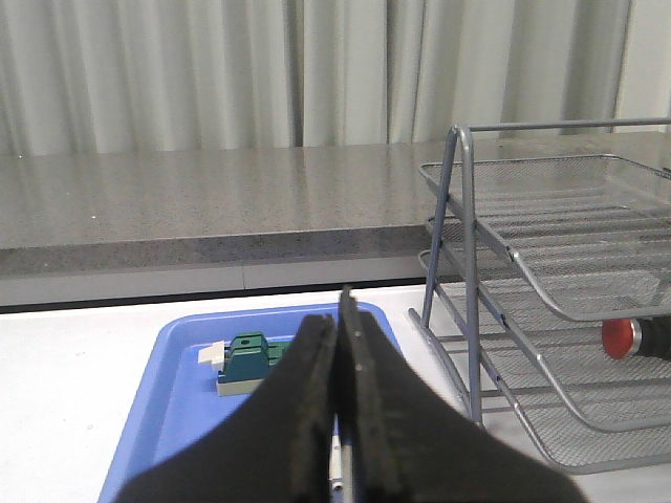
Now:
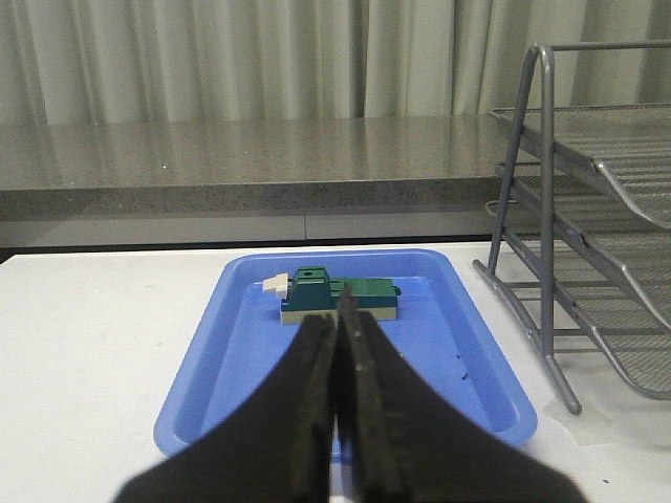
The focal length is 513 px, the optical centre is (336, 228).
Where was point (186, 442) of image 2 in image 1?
out of view
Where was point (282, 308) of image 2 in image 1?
[219, 380]
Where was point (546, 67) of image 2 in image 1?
[466, 147]
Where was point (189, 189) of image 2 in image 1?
[120, 245]
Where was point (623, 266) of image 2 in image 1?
[538, 355]
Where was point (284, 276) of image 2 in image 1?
[221, 344]
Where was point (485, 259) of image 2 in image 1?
[420, 308]
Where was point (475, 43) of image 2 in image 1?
[408, 75]
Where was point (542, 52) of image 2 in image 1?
[461, 134]
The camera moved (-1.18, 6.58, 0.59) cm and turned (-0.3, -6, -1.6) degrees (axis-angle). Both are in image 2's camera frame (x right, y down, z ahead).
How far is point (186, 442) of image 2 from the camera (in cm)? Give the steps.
Same point in image 1: out of view, so can't triangulate
Estimated depth: about 34.4 cm
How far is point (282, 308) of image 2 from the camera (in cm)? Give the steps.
Same point in image 1: (219, 380)
Lens distortion: small
With the camera's turn undone = (219, 380) rotated by (0.3, 6, 1.6) degrees = (270, 372)
Disparity in y = 372 - 308 = 64 px
Pixels from centre = 372 - 228 = 144 px
Depth = (focal length * move down - pixels from centre * move ahead) / disparity = (513 * 6.58 - 144 * 0.59) / 64 = (3375.54 - 84.96) / 64 = 3290.58 / 64 = 51.4 cm
